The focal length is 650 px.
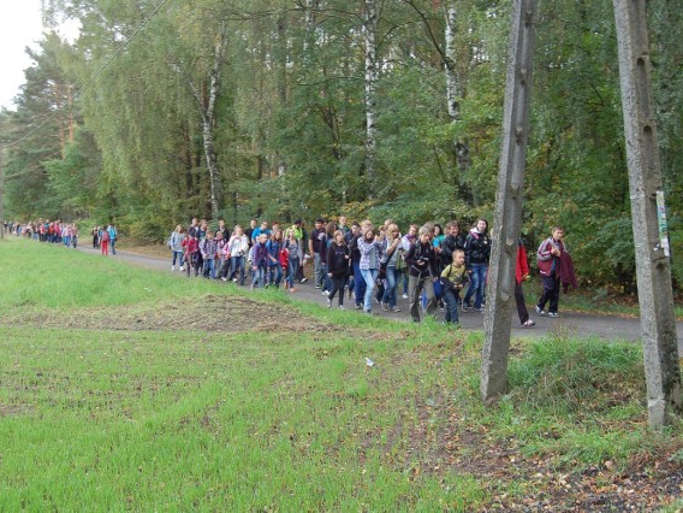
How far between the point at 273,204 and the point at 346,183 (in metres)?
4.54

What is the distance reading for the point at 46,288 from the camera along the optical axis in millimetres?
18334

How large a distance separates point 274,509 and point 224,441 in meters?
1.47

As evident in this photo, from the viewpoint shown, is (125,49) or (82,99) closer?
(125,49)

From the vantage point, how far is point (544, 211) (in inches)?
598

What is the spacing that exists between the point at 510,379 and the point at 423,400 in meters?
0.94

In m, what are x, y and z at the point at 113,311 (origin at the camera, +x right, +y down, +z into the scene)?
(-5.31, 1.28, 15.16)

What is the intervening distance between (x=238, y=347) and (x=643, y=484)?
716 centimetres

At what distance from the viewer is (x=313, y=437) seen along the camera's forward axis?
6.11m

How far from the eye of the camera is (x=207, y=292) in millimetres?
15833

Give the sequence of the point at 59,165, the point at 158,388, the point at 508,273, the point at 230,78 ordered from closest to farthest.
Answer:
the point at 508,273 → the point at 158,388 → the point at 230,78 → the point at 59,165

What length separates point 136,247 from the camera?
150 feet

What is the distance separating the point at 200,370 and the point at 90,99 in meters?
31.7

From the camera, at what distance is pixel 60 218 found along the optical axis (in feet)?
242

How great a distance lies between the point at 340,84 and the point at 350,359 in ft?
50.7

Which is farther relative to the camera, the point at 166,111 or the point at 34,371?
the point at 166,111

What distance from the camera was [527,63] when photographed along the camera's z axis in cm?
646

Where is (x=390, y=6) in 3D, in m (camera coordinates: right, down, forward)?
(1.70, -8.72, 22.93)

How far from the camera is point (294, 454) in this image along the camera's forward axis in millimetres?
5677

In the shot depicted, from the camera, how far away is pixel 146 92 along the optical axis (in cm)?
3208

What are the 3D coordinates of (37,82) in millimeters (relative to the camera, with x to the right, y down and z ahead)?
(-31940, -18279, 68298)

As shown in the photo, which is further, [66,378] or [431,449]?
[66,378]

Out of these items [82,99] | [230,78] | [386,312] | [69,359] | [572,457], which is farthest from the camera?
[82,99]
